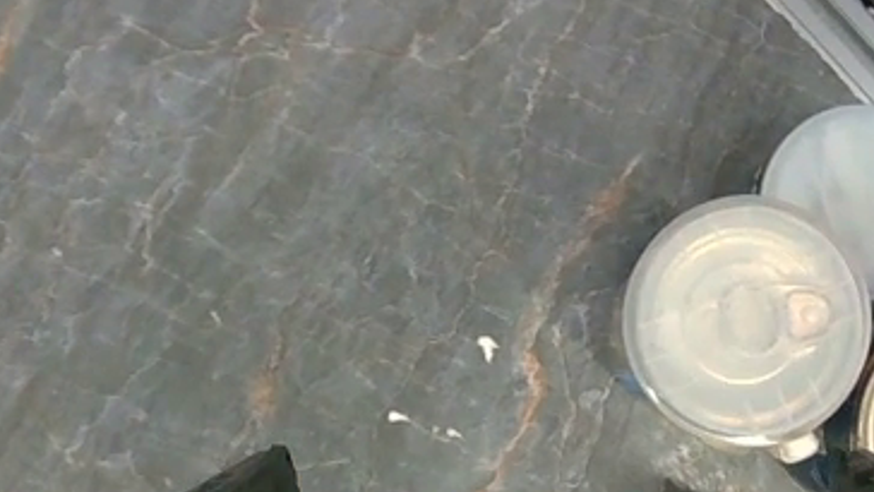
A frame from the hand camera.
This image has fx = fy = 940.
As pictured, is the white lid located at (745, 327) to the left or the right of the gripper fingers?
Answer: right
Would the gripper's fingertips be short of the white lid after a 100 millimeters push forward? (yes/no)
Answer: No.
